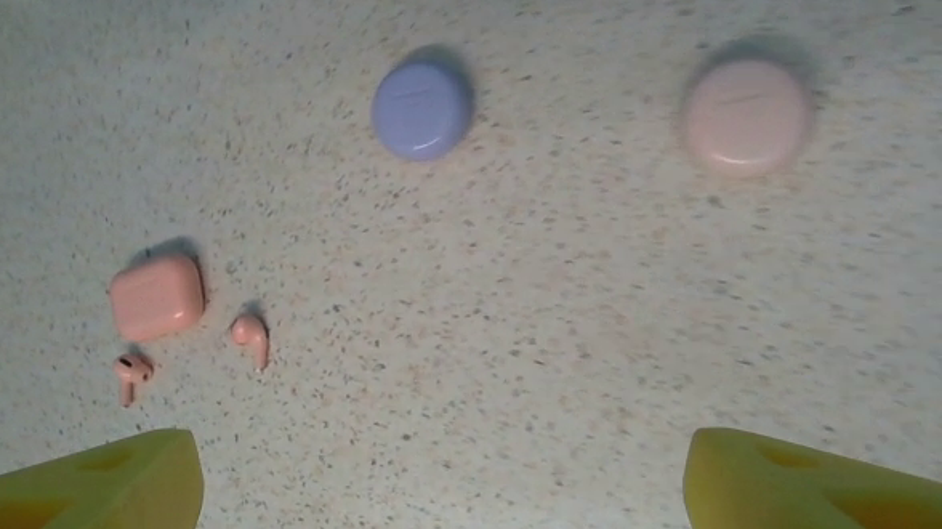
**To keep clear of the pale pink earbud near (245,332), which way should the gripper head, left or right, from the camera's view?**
Right.

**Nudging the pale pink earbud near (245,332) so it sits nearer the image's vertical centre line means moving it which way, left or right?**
Right.

